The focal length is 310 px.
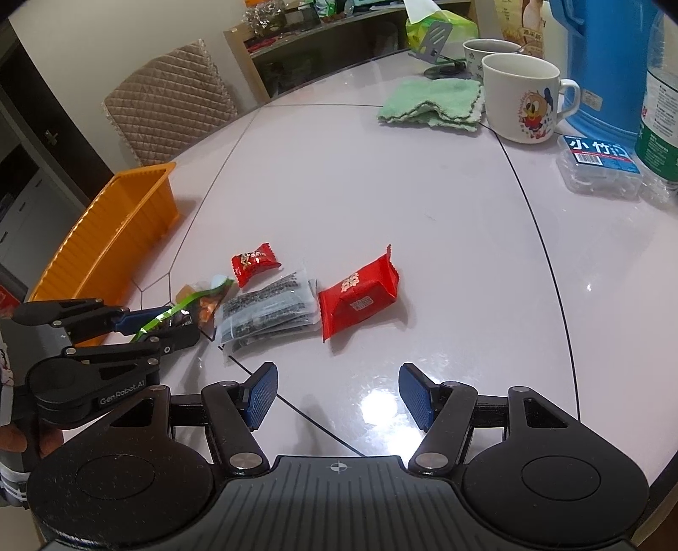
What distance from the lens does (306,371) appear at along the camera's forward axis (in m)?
0.21

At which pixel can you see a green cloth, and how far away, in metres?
[432,101], 0.299 metres

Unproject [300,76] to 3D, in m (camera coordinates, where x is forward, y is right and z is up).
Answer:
(1.122, -0.160, 0.919)

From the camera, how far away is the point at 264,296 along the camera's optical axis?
22.8 cm

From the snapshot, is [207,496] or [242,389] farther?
[242,389]

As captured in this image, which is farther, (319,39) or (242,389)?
(319,39)

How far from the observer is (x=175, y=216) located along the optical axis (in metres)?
0.38

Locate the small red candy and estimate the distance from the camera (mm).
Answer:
[254,263], 260 mm

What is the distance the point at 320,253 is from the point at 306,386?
0.371ft

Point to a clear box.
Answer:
(602, 169)

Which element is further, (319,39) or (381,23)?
(319,39)

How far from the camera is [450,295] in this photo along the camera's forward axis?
0.21 meters

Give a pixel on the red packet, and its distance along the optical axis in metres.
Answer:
[360, 294], 0.196 metres

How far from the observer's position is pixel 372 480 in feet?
0.17

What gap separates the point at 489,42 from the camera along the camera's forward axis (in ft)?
1.03

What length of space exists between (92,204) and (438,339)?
0.54 meters

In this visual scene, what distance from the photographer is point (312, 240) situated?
27.9 centimetres

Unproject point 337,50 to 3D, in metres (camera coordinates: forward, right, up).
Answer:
(1.107, -0.001, 1.073)

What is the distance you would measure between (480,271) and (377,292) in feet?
0.28

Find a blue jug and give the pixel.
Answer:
(610, 59)

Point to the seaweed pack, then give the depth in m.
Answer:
[268, 312], 0.218 m

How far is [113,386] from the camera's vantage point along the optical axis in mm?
137

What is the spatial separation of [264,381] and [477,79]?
0.45 m
